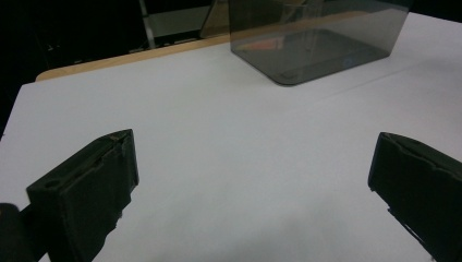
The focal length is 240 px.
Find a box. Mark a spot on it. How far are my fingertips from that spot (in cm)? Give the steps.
Where the fingertips would meet: at (251, 146), depth: about 11.4 cm
Box: at (317, 45), depth: about 29.2 cm
Ahead = object depth - fingertip depth = 29.2 - 11.4 = 17.8 cm
Right of the fingertips: about 9.8 cm
Down from the fingertips: about -11.4 cm
Total distance = sqrt(ahead^2 + right^2 + down^2) = sqrt(17.8^2 + 9.8^2 + (-11.4)^2) = 23.3 cm
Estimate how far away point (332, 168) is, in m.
0.205
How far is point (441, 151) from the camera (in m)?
0.218
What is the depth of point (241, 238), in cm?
16.1
